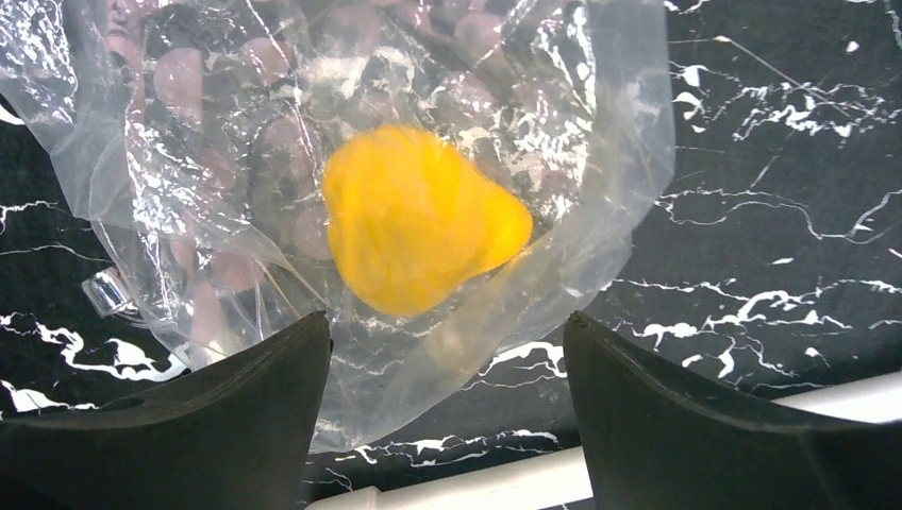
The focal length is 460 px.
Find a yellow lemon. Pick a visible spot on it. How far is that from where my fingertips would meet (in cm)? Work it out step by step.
Where the fingertips would meet: pixel (445, 318), depth ≈ 14.9 cm
Yellow lemon: pixel (420, 218), depth ≈ 19.5 cm
Forward = object depth - fingertip depth = 19.5 - 14.9 = 4.6 cm
Right of the fingertips ≈ -1.1 cm
Down from the fingertips ≈ -3.6 cm
Straight-line distance = √(forward² + right² + down²) = √(4.6² + (-1.1)² + (-3.6)²) = 5.9 cm
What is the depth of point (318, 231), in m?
0.219
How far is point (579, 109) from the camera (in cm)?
21.2
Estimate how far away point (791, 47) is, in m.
0.208
